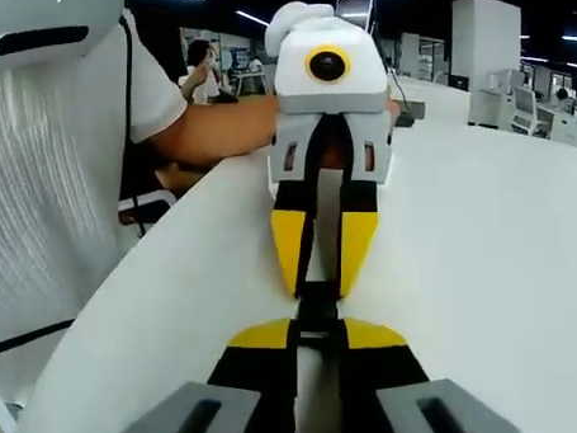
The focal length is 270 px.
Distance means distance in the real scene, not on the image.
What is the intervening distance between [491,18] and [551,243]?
4.20 meters

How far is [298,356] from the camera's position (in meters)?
0.12

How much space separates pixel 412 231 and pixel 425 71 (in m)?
5.30

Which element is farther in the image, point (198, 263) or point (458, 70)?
point (458, 70)

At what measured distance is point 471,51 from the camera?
2.58m

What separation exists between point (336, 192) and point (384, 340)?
0.18 meters

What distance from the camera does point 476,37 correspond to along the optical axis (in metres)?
2.39

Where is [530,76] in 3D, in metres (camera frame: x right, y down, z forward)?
(4.180, -2.464, 2.813)

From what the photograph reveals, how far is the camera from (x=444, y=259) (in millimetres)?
157

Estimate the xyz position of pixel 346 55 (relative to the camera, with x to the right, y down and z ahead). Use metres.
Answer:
(0.034, -0.101, 0.145)

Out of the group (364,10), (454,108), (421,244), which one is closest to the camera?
(421,244)

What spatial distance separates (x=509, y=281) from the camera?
0.13 meters

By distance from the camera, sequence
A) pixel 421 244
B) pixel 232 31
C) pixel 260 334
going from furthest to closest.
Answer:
1. pixel 232 31
2. pixel 421 244
3. pixel 260 334

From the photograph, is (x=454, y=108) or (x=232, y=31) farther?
(x=232, y=31)

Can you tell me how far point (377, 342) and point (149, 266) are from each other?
162 mm

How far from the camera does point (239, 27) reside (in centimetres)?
451.0

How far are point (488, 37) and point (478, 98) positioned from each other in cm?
95.9

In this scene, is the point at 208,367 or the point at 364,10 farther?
the point at 364,10

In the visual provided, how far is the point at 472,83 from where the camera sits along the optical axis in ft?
8.94

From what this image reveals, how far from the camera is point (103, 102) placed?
219mm

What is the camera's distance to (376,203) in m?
0.15

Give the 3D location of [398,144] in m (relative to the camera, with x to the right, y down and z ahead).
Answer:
(0.165, -0.110, 0.375)

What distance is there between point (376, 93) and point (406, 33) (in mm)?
5437
